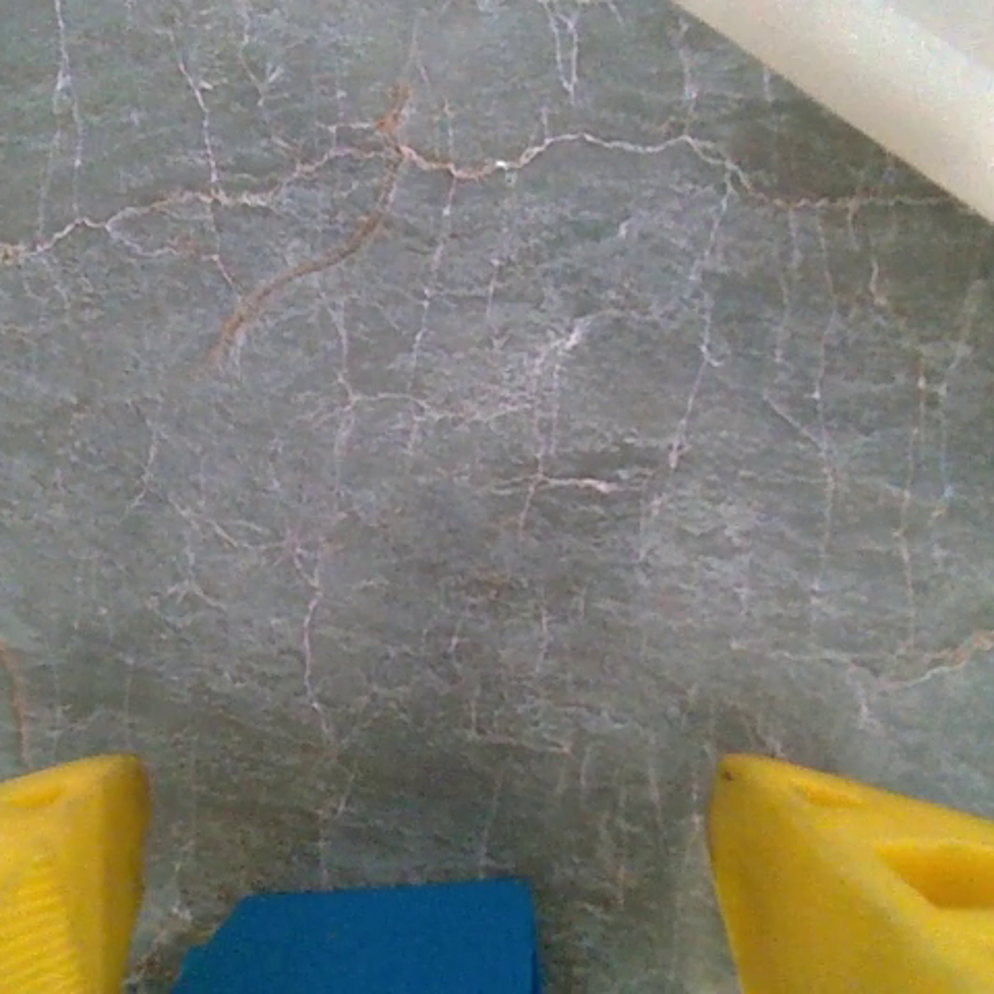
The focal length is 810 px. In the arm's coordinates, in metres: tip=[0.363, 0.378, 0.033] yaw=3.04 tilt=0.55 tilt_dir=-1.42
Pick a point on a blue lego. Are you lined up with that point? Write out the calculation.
Blue lego: at (359, 943)
Going straight down, the gripper lands at: (442, 768)
Offset right in the image ≈ -0.007 m
Offset up in the image ≈ -0.014 m
Image right, in the arm's axes = (cos(yaw), sin(yaw)) = (cos(3.04), sin(3.04)) = (-0.995, 0.101)
Image up, in the arm's axes = (-sin(yaw), cos(yaw)) = (-0.101, -0.995)
Move = offset right × image right + offset up × image up = -0.007 × (-0.995, 0.101) + (-0.014) × (-0.101, -0.995) = (0.008, 0.013) m
New position = tip + move = (0.363, 0.378) + (0.008, 0.013) = (0.371, 0.391) m
Length of the move = √(0.008² + 0.013²) = 0.015 m
Lined up (within 0.02 m)? 0.015 < 0.02, so yes
